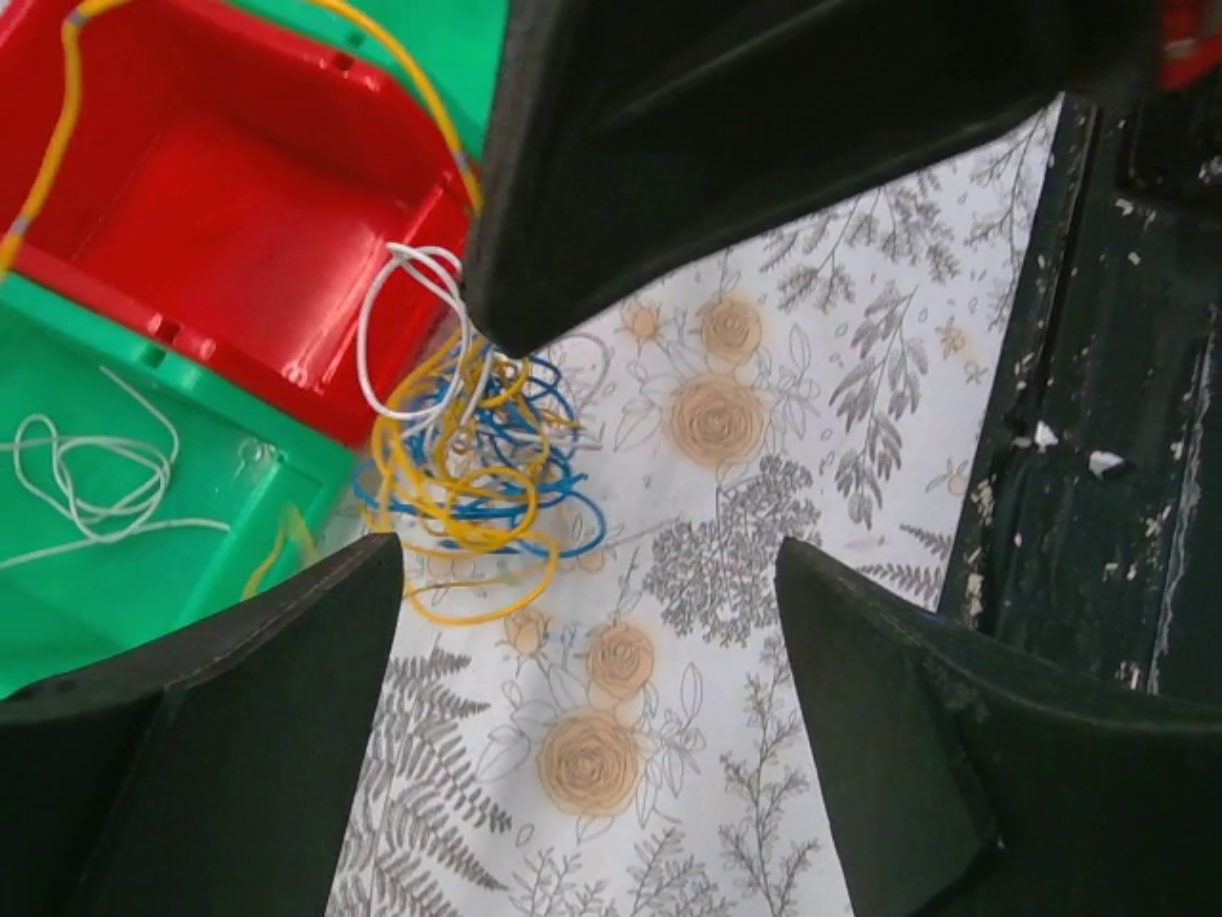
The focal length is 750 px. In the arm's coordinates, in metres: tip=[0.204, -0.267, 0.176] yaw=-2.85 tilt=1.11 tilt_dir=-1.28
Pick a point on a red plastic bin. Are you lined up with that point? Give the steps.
Red plastic bin: pixel (249, 163)
Going straight down, the gripper lands at: (593, 602)
Error right in the picture ~ -0.159 m
Error up in the picture ~ 0.197 m
Picture right, in the arm's axes = (cos(yaw), sin(yaw)) = (cos(-2.85), sin(-2.85)) = (-0.958, -0.287)
Picture up, in the arm's axes = (-sin(yaw), cos(yaw)) = (0.287, -0.958)
Move = error right * picture right + error up * picture up = -0.159 * (-0.958, -0.287) + 0.197 * (0.287, -0.958) = (0.209, -0.143) m
New position = tip + move = (0.204, -0.267) + (0.209, -0.143) = (0.413, -0.410) m
Length of the move = sqrt(0.209**2 + (-0.143)**2) = 0.253 m
Lined up (within 0.02 m)? 0.253 >= 0.02, so no
